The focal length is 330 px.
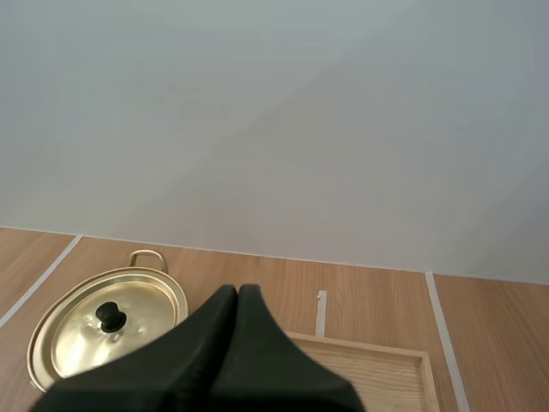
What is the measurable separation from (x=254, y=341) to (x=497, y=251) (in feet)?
1.712

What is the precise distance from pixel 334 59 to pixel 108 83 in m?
0.281

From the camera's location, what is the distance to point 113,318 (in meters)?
0.366

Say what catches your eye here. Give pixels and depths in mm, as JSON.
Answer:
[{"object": "tray", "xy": [377, 370], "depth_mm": 398}]

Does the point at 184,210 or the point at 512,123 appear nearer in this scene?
the point at 512,123

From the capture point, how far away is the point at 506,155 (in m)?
0.391

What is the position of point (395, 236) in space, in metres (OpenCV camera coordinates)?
(0.177, 0.040, 0.495)

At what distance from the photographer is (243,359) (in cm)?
6.5

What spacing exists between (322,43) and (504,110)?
8.35 inches

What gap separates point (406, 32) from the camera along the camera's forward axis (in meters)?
0.330

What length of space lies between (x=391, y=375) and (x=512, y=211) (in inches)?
10.47

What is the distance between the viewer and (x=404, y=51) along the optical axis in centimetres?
34.1

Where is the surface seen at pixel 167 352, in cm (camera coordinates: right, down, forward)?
(-2.2, 2.9, 6.6)

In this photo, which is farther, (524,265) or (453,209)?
(524,265)

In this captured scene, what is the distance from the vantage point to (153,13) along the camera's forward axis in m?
0.357

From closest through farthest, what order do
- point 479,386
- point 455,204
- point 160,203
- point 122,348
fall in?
1. point 122,348
2. point 479,386
3. point 455,204
4. point 160,203

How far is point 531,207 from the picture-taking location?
427 millimetres

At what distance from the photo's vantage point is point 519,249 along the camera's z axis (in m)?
0.471
